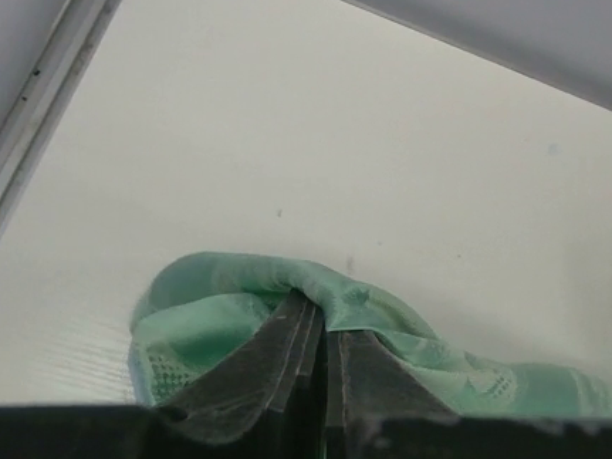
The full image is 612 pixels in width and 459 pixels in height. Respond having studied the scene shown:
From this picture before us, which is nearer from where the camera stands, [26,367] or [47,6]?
[26,367]

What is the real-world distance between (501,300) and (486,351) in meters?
0.051

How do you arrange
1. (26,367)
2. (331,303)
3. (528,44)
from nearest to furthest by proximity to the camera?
(331,303) → (26,367) → (528,44)

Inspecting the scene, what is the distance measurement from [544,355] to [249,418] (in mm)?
523

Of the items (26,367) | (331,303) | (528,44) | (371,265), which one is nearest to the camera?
(331,303)

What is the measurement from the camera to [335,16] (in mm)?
614

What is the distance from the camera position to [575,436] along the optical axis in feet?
0.104

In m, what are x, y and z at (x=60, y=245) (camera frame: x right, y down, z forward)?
(-0.187, 0.012, 0.484)

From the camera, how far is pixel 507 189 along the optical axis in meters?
0.588

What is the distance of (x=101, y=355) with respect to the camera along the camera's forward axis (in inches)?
18.20

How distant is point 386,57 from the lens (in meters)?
0.610

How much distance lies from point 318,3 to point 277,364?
1.887 feet

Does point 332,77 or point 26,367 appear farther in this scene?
point 332,77

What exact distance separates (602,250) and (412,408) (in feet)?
1.918

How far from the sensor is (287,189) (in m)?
0.538

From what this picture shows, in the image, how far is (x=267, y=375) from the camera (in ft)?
0.296

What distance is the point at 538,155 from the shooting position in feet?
2.003

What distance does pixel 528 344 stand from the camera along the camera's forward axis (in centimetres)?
53.8

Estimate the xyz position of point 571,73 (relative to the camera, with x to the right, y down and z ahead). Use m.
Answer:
(0.288, -0.169, 0.646)

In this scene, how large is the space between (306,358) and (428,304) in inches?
17.50

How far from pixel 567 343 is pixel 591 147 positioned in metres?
0.218

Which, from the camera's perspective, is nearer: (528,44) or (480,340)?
(480,340)

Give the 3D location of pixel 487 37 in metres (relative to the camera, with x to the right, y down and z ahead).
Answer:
(0.192, -0.202, 0.636)
